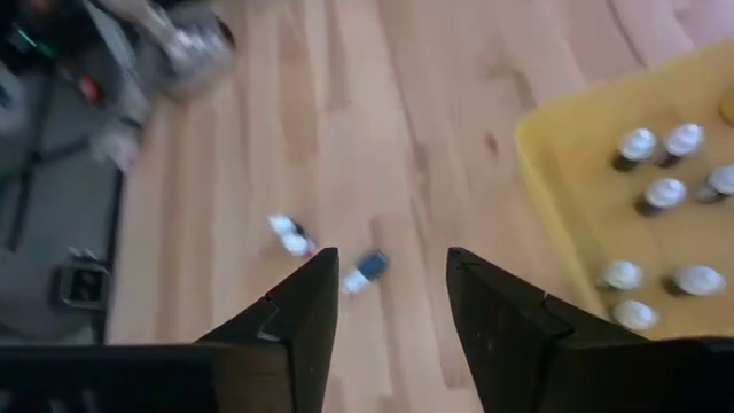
Q1. Are the gripper fingertips closer than 100 millimeters to the cap at (x=684, y=141)? (yes/no)
A1. no

Q2. how do i move the hand so it points straight at the yellow tray at (x=571, y=132), left/right and up/down
[millimetres] Roughly is fine. Reply in plain English.
A2. 160 millimeters right and 3 millimeters up to line up with the yellow tray at (x=571, y=132).

Q3. Compute the distance between the fingertips and the small white-capped bottle at (x=663, y=195). [millimetres] Roughly is fine. Tell me briefly.
A3. My estimate: 246 millimeters.

Q4. Suppose you drive the end effector forward by 400 millimeters. Would you still come up short of the yellow tray at (x=571, y=132)? (yes/no)
A4. no

